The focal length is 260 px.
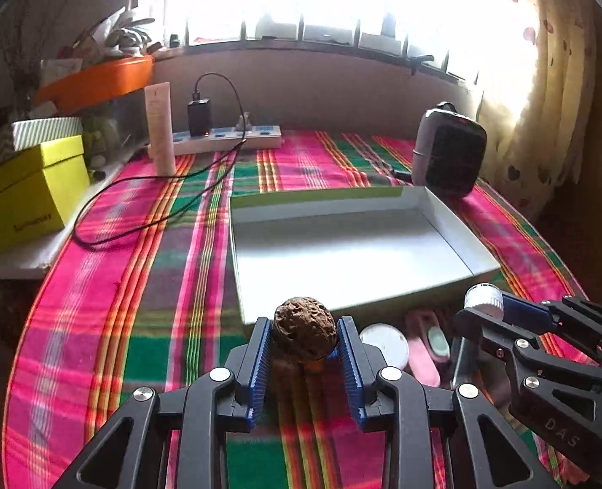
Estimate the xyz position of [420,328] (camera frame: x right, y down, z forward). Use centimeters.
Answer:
(8.6, 6.0, 16.6)

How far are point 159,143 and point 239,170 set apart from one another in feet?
0.431

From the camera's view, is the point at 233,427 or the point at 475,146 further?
the point at 475,146

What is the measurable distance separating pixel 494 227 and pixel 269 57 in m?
0.584

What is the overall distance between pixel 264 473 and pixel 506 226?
0.458 meters

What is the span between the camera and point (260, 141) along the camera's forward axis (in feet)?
1.434

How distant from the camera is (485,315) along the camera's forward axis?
115 millimetres

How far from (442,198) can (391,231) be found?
0.162 meters

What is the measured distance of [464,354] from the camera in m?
0.143

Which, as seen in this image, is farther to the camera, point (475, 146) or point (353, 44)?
point (353, 44)

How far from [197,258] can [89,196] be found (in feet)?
0.906

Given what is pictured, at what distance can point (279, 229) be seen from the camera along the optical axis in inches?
10.56

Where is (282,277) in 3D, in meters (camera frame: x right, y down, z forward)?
(-0.016, 0.028, 0.219)

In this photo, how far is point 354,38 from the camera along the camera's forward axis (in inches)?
19.52

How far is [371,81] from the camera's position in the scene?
1.816ft

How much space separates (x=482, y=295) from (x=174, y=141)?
0.502 meters

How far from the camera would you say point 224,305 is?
0.195 metres

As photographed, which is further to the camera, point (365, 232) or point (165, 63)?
point (165, 63)

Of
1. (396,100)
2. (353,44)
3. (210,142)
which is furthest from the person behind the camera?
(396,100)

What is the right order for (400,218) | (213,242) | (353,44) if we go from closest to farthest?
(213,242) < (400,218) < (353,44)

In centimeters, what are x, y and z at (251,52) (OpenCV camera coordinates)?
(-11.7, -45.7, 48.4)

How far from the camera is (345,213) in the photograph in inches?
11.70

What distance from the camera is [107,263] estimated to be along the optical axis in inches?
8.47
